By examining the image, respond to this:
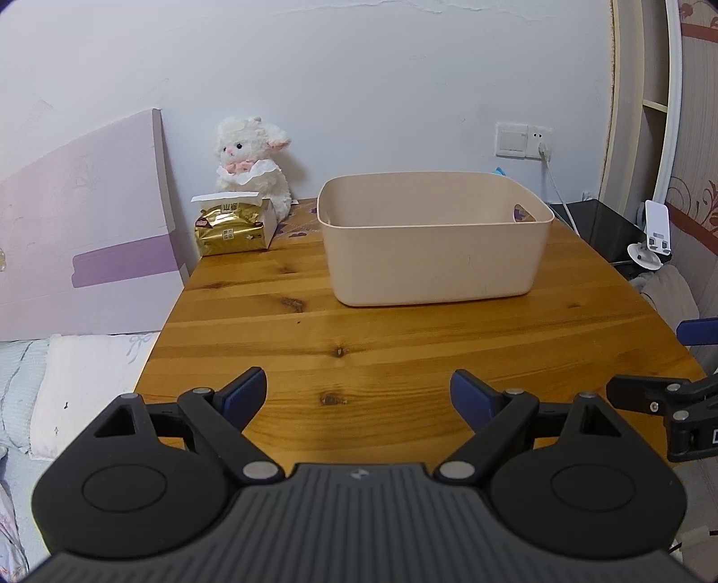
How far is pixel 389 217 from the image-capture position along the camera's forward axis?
0.541 m

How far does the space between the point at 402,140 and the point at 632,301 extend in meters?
0.584

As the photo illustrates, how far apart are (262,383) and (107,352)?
0.866 meters

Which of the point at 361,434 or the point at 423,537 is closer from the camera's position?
the point at 423,537

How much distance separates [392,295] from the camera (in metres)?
0.399

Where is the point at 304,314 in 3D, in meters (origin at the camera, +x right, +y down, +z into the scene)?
(-0.074, 0.028, 0.427)

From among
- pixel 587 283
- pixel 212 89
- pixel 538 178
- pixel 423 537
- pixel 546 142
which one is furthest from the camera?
pixel 538 178

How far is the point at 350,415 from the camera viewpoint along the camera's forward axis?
0.991ft

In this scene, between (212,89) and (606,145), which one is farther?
(606,145)

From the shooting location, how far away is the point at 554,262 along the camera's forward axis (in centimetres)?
50.1

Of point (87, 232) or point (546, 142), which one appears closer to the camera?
point (87, 232)

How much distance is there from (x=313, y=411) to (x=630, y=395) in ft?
0.877

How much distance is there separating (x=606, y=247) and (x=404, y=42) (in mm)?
646

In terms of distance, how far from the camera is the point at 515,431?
74mm

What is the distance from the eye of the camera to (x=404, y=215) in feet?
1.772

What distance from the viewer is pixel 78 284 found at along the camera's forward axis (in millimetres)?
674

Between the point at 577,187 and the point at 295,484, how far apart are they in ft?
3.488

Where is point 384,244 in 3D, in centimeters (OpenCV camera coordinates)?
(2.3, -5.1, 35.2)

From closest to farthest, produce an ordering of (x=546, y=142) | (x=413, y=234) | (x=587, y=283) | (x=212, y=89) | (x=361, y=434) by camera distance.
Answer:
(x=361, y=434) → (x=413, y=234) → (x=587, y=283) → (x=212, y=89) → (x=546, y=142)

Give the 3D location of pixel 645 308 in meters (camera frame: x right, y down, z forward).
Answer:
(0.443, 0.025, 0.386)

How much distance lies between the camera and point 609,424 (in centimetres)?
6.9

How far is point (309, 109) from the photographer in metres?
0.649

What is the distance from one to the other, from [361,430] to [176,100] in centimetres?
75.7
